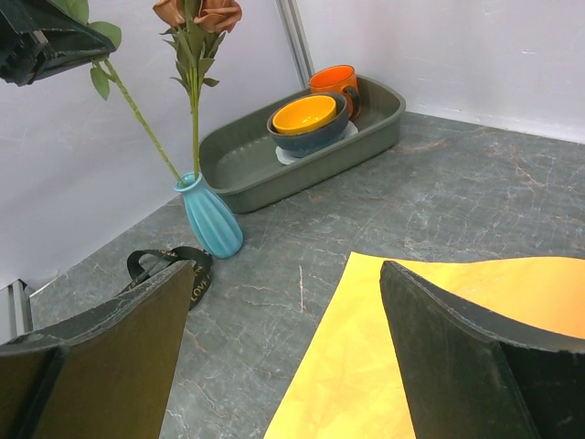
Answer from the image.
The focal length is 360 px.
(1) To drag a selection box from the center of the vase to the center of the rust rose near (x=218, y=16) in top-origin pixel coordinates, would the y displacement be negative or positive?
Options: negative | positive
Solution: negative
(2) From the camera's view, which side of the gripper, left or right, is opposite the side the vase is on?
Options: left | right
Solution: right
